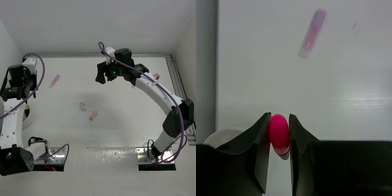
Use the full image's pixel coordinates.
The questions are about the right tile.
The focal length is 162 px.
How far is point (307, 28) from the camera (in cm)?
39.3
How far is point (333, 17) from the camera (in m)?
0.385
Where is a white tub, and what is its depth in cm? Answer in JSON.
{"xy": [224, 136], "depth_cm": 33.6}
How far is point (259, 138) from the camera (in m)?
0.088
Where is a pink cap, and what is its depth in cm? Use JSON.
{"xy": [279, 133], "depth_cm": 10.9}
